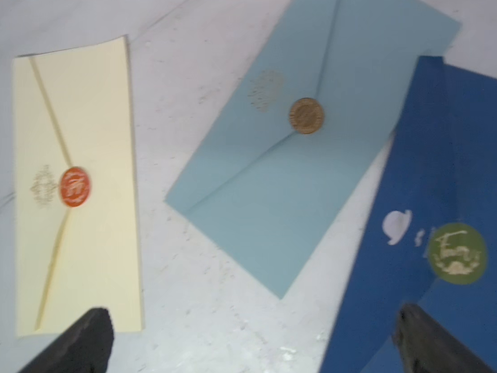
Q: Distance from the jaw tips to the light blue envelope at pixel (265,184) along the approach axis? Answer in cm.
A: around 13.0 cm
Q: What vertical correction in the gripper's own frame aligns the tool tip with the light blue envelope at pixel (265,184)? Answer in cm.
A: down: 3.6 cm
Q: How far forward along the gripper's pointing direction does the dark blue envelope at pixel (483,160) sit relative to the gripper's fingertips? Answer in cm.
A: around 11.5 cm
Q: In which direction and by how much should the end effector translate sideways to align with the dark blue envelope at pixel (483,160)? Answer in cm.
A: right: 15.5 cm
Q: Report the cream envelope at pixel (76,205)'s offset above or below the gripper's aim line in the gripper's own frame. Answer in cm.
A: down: 6.5 cm
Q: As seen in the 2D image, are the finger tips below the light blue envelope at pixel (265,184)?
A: yes
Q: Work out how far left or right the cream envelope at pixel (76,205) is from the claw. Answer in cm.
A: left: 14.8 cm
